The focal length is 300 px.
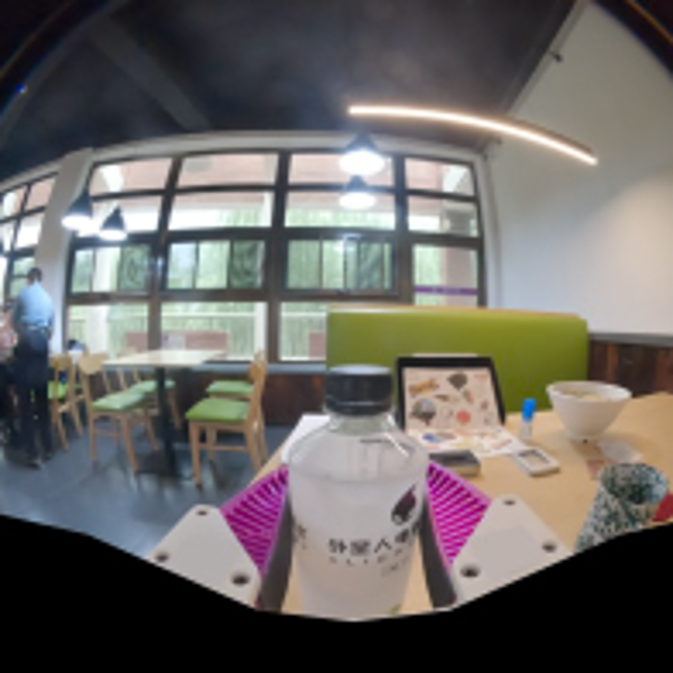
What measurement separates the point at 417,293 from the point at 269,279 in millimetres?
1499

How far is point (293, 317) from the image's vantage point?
9.723ft

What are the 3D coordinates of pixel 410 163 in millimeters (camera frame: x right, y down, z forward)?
(804, -1987, 2929)

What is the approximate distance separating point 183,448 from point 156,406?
45.6 centimetres

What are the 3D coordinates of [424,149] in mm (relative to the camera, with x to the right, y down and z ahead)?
(948, -2136, 2805)

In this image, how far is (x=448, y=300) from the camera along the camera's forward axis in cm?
297.2

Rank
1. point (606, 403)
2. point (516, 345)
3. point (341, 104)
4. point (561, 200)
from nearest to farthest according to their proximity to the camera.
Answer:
point (606, 403), point (516, 345), point (561, 200), point (341, 104)

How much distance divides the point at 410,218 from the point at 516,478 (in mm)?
3038

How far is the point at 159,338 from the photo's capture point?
9.265ft

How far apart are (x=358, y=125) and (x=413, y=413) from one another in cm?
323.1

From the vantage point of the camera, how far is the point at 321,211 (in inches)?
116.30

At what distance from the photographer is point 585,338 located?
1136mm

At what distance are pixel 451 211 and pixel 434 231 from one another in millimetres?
360

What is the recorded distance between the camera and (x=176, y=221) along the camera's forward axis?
2826 mm

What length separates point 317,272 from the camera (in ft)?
9.730

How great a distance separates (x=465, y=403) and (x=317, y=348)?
2412 millimetres

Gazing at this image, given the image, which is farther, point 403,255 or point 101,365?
point 403,255

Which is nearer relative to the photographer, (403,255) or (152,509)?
(152,509)

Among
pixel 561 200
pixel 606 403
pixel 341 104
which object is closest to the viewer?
pixel 606 403

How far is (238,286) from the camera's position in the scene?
2927 millimetres

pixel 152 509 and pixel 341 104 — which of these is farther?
pixel 341 104

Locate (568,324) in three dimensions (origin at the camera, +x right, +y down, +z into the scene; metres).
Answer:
(1.138, -0.073, 1.153)

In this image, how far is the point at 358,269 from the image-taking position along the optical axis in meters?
2.982
